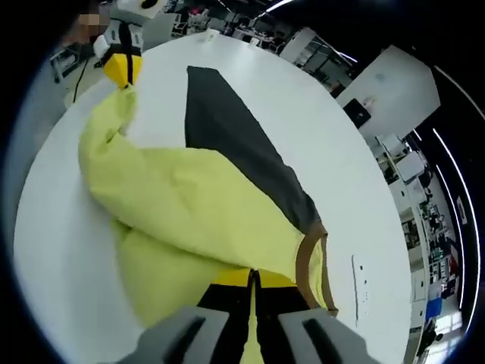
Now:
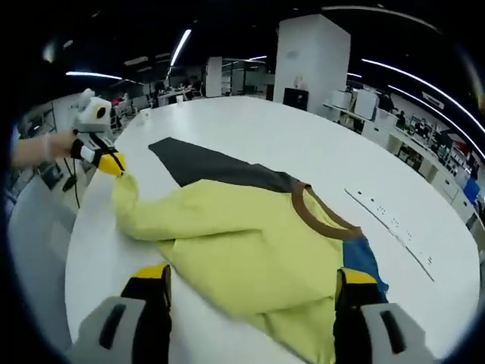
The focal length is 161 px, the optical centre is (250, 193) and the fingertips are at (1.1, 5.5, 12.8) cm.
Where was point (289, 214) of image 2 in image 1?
[288, 263]
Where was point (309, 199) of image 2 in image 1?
[317, 254]
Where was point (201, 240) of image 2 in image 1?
[165, 250]
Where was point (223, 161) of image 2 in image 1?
[255, 136]
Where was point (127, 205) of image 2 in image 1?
[96, 137]
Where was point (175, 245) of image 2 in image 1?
[129, 239]
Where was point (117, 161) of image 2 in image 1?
[129, 67]
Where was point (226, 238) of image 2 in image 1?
[197, 267]
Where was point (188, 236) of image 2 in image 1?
[152, 235]
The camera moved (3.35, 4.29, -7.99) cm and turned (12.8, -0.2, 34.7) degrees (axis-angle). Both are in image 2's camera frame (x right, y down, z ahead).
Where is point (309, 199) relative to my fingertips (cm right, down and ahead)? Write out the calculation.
In image 1: (317, 254)
Lens distortion: too large to triangulate
Depth ≈ 25.1 cm
Right of the camera ≈ 9.7 cm
Down from the camera ≈ 1.1 cm
Offset = (right, down, depth) - fingertips = (9.7, 1.1, 25.1) - (1.1, 5.5, 12.8) = (8.6, -4.4, 12.3) cm
Would the fingertips close on that exact spot? no
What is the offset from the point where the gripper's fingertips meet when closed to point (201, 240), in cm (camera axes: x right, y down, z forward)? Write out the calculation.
In image 1: (165, 250)
Lens distortion: too large to triangulate
Depth ≈ 17.5 cm
Right of the camera ≈ -5.7 cm
Down from the camera ≈ 5.4 cm
Offset = (right, down, depth) - fingertips = (-5.7, 5.4, 17.5) - (1.1, 5.5, 12.8) = (-6.8, -0.1, 4.7) cm
Would the fingertips close on that exact spot? no
